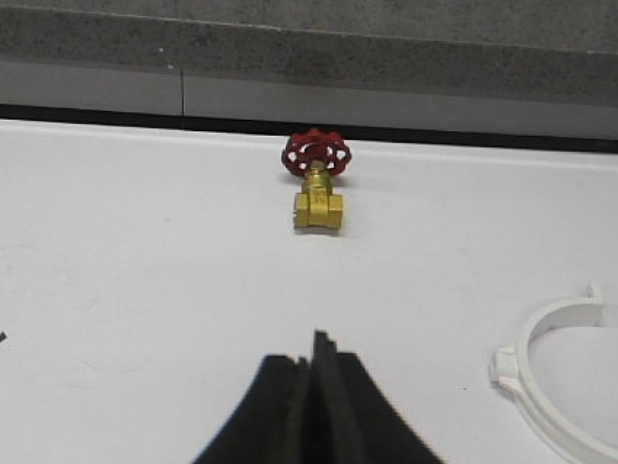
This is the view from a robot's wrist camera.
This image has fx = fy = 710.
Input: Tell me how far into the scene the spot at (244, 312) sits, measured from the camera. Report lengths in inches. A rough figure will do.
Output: ~18 inches
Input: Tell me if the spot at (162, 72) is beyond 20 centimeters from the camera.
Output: yes
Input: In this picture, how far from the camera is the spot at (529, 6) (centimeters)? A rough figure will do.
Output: ~60 centimeters
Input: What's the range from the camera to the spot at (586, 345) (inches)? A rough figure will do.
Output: ~18 inches
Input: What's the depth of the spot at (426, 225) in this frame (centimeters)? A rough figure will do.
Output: ~53 centimeters
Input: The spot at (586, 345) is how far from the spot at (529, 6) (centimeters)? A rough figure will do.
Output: ~30 centimeters
